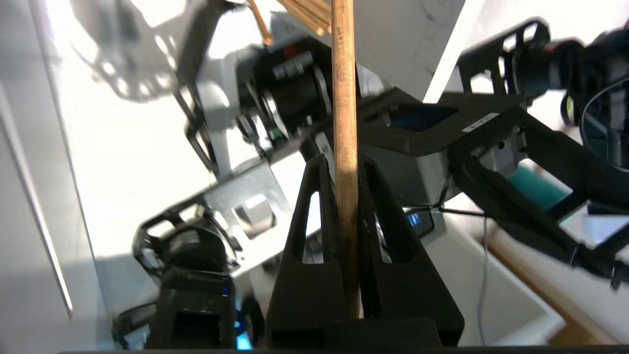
Q: What depth would a depth sensor at the camera report for the surface at (385, 132)? Roughly is fine. Reply in plain English.
A: About 14 inches.
Q: So how far away from us is the surface at (569, 74) in this picture? Roughly is fine. Reply in plain English.
A: 20 inches from the camera.
Q: When you look at this picture and think about how far things are from the camera, which would you say is nearer, the surface at (444, 43) or the surface at (180, 217)? Reply in plain English.
A: Pretty sure it's the surface at (444, 43).
Q: From the camera, how far is the surface at (366, 144)? Roughly is fine. Reply in plain English.
A: 14 inches.
Q: Depth ordering question: the surface at (500, 66) in front of the surface at (253, 172) relative to the camera?
A: no
Q: What's the 3D distance the surface at (385, 132) to the surface at (253, 172)? Roughly is fine. Reply in plain English.
A: I get 8 inches.
Q: how far is it the surface at (444, 43) to the surface at (500, 66)
Roughly is fine. Reply in plain English.
A: Somewhere around 18 inches.
